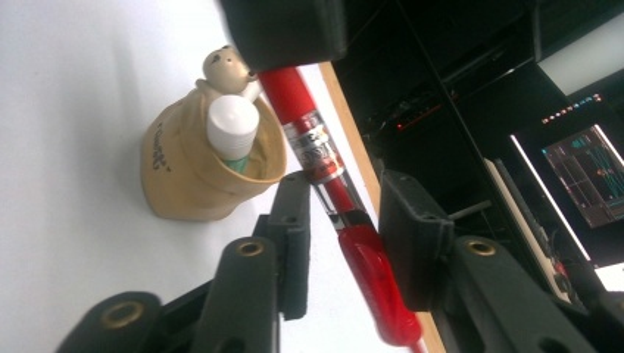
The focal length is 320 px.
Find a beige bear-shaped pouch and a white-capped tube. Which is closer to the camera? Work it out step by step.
Beige bear-shaped pouch: pixel (192, 177), depth ≈ 18.5 cm
White-capped tube: pixel (231, 125), depth ≈ 15.8 cm
Compare the depths: 15.8 < 18.5
Answer: white-capped tube
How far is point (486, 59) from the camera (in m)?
1.846
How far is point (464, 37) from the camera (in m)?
1.347
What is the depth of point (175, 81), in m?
0.280
